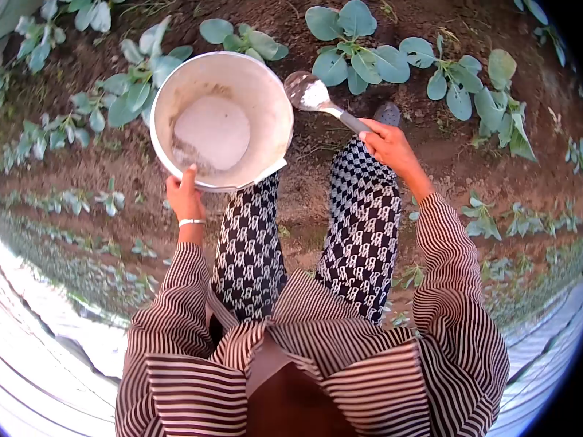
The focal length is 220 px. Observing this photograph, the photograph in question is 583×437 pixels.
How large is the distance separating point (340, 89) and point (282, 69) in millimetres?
223

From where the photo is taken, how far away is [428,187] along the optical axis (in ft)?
1.078

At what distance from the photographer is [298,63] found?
0.623m

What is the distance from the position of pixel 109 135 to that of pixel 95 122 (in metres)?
0.205

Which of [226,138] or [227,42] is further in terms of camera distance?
[226,138]

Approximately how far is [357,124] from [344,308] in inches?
14.43

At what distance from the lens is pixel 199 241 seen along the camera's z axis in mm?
396

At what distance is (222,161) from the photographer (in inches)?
28.75

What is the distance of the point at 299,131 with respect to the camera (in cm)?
86.7

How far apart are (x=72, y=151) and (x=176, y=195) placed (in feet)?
4.362

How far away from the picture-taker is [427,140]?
2.731 ft

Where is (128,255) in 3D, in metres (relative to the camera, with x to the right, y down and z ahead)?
(-1.536, 0.378, 1.702)

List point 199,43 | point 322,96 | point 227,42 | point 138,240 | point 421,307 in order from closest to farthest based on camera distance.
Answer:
point 421,307
point 322,96
point 227,42
point 199,43
point 138,240

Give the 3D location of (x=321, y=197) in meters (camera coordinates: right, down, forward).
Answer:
(0.138, -0.098, 1.033)

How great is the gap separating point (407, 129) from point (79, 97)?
1.429m

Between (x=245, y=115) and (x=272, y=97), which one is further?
(x=245, y=115)

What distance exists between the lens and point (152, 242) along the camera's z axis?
4.838ft

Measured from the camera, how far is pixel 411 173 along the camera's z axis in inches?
13.28

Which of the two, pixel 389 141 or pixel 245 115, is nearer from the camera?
pixel 389 141

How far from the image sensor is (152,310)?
0.295 meters

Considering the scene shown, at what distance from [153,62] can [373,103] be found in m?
0.813

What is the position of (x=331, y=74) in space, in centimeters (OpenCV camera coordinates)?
(13.1, -41.9, 55.2)

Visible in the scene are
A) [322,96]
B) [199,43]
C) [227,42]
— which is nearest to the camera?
[322,96]
